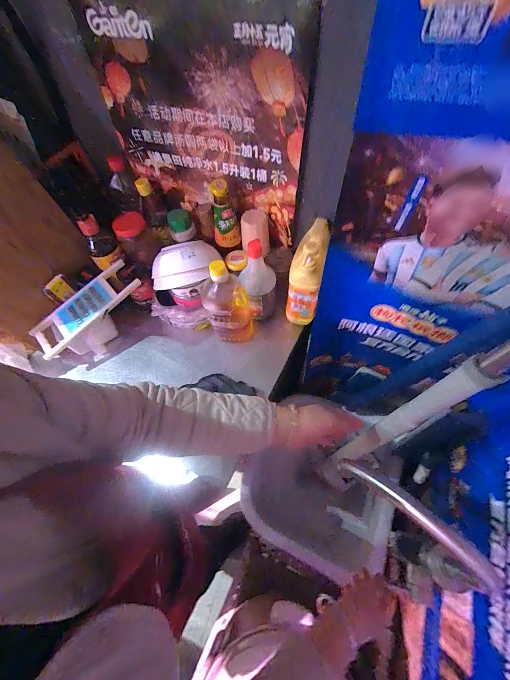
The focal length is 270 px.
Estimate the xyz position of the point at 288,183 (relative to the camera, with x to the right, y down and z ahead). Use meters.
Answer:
(0.066, -0.305, 0.522)

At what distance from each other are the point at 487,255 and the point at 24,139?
904mm

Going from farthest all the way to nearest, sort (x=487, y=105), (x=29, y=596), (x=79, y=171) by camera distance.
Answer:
(x=79, y=171), (x=487, y=105), (x=29, y=596)

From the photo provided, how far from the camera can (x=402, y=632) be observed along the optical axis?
1.751 feet

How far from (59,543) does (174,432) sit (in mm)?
181

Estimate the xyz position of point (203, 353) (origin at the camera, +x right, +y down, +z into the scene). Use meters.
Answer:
(-0.129, 0.035, 0.673)

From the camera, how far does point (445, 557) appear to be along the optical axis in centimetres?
38.7

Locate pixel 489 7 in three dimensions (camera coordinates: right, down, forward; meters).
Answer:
(0.159, -0.226, 0.182)

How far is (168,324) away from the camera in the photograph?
0.688 metres

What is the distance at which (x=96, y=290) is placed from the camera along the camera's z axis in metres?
0.652

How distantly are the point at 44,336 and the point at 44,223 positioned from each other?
261mm

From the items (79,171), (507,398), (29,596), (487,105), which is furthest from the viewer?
(79,171)

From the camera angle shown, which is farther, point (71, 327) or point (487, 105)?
point (71, 327)

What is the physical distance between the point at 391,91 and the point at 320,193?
1.026ft

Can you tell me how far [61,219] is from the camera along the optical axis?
2.128 feet

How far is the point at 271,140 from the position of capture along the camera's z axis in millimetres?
473

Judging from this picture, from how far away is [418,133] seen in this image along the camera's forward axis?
25.1cm

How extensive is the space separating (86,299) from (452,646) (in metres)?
0.933

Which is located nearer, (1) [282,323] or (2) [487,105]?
(2) [487,105]

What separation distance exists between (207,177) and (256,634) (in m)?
0.881

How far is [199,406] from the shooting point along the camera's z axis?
15.17 inches

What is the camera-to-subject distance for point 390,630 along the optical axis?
55.3cm
